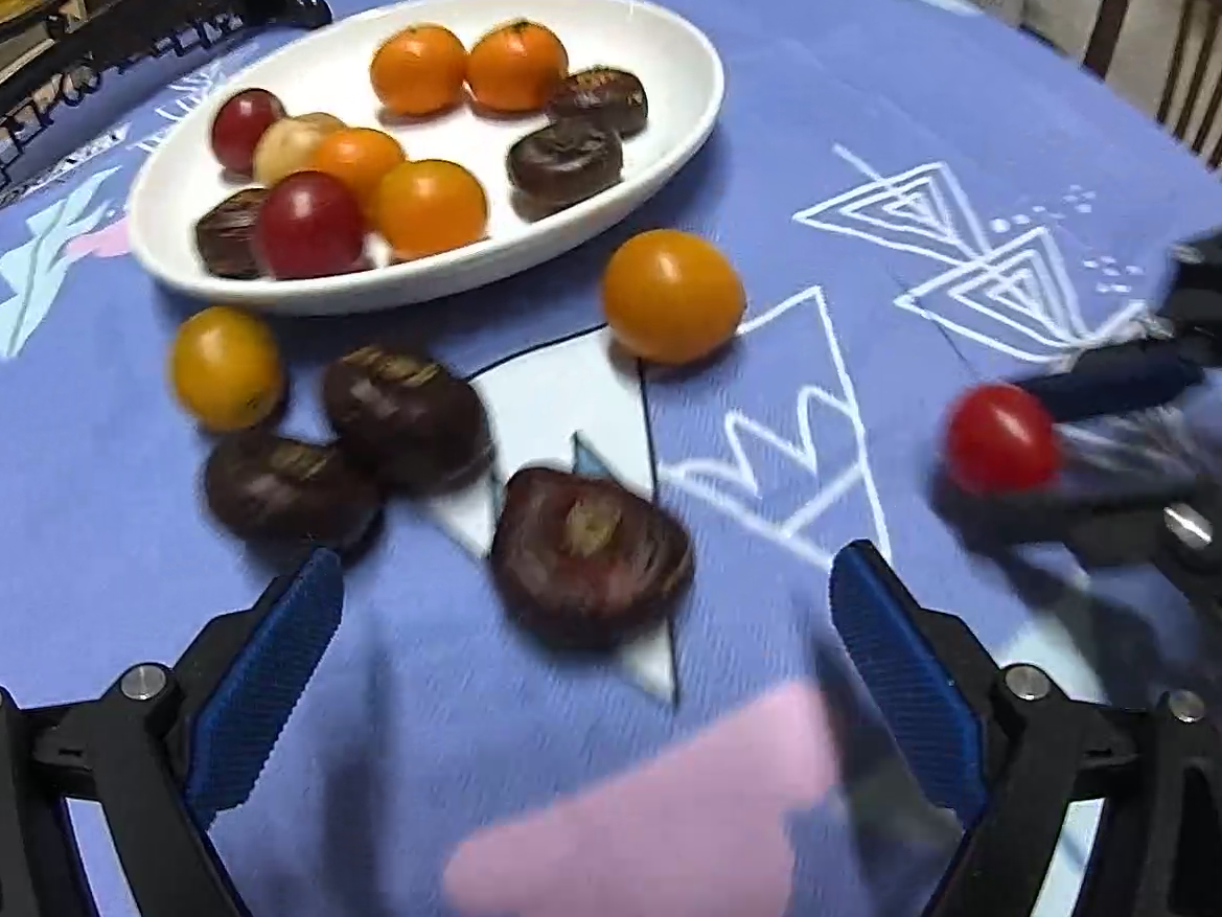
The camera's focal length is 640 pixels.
### Is the orange seen at <672, 289> to the left or right of the red fruit seen at <312, 227> in the image?
Right

### Horizontally in the photo, is the path from the orange seen at <672, 289> to the white plate seen at <318, 71> to the right or to the left?
Left

### Is the orange seen at <672, 289> narrow enough to be grasped by fingers that can open only to 0.6 in?
No

